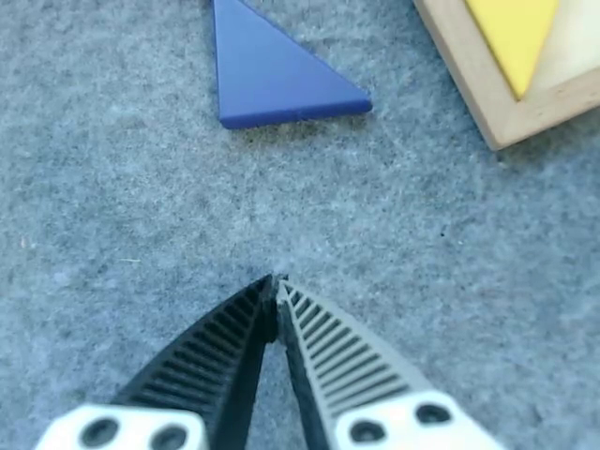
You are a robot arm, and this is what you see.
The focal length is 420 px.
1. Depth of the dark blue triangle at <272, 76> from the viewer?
129 mm.
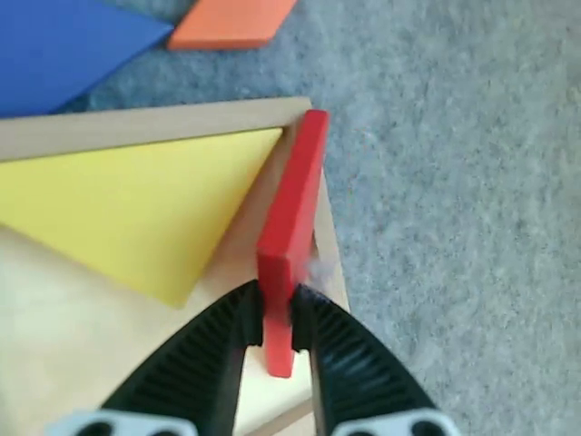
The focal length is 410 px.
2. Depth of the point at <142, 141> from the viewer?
117 mm.
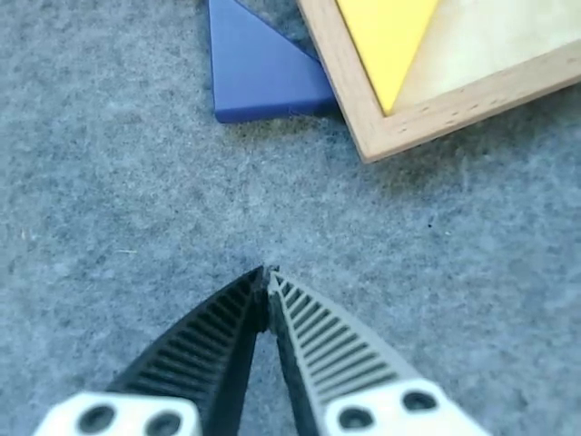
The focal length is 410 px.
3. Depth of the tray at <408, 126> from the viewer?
118 mm.
